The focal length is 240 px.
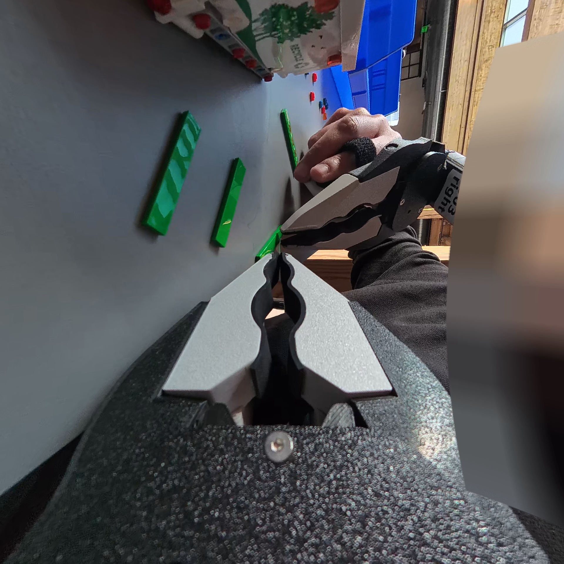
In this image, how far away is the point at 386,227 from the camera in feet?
0.736

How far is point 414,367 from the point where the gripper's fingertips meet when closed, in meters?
0.099

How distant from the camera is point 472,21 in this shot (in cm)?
442.9

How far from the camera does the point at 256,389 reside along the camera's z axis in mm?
72

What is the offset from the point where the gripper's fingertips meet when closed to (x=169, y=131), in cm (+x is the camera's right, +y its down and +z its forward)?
(-4.0, -3.9, -6.9)

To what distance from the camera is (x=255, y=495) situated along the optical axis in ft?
0.141

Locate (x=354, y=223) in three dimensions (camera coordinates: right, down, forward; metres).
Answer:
(0.063, -0.050, 0.204)

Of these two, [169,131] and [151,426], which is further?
[169,131]

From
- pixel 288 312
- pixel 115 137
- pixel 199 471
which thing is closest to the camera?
pixel 199 471

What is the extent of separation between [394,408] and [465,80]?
7140 millimetres

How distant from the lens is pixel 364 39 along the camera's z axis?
304 millimetres

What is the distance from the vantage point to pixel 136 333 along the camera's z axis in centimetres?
7.6

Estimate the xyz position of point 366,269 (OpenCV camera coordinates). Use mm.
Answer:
(162, -24, 453)

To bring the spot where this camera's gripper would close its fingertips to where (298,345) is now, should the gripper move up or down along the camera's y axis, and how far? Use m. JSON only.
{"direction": "down", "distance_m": 0.035}

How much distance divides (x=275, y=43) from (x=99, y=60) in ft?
0.254

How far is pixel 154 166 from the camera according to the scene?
79mm

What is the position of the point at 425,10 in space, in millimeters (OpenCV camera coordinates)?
(2892, -5467, 4769)

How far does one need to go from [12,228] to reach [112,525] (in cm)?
5.9

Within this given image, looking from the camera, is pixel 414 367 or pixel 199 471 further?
pixel 414 367

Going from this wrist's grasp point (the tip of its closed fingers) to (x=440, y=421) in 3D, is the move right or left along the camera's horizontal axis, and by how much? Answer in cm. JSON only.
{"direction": "right", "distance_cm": 3.9}

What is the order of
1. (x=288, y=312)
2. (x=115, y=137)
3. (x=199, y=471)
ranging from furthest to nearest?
(x=288, y=312), (x=115, y=137), (x=199, y=471)

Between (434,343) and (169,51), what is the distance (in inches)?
11.97

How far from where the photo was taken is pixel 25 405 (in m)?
0.052

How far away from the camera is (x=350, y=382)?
0.219 ft

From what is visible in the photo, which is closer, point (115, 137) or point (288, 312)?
point (115, 137)

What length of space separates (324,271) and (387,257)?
0.363 metres

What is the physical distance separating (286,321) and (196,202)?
0.199 metres
